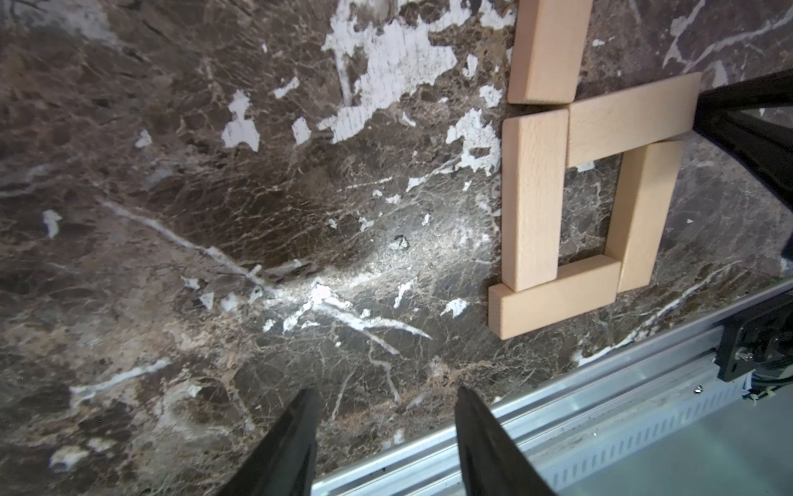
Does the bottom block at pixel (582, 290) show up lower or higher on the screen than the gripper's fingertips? Higher.
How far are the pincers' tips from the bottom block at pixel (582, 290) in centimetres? Around 15.4 cm.
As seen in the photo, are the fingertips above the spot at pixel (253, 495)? Yes.
